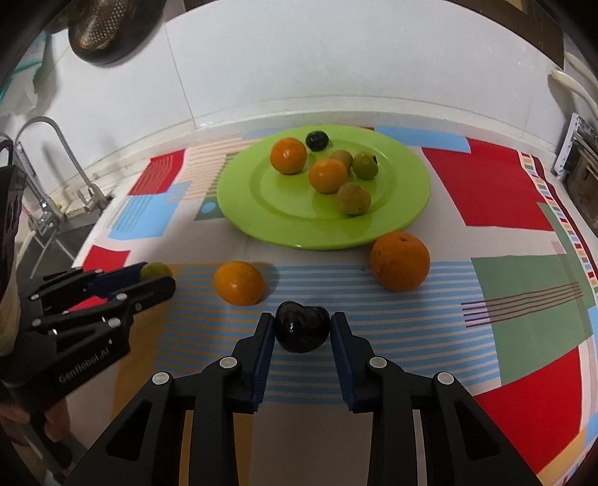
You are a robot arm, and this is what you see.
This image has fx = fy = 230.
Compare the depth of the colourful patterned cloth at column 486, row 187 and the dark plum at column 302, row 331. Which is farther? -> colourful patterned cloth
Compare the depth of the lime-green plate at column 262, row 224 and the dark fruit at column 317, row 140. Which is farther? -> dark fruit
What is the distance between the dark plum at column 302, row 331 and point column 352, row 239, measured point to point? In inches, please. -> 3.2
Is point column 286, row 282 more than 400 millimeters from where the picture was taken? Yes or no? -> No.
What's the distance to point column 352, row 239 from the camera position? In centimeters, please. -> 16.2
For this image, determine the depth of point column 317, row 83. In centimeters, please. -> 25.2
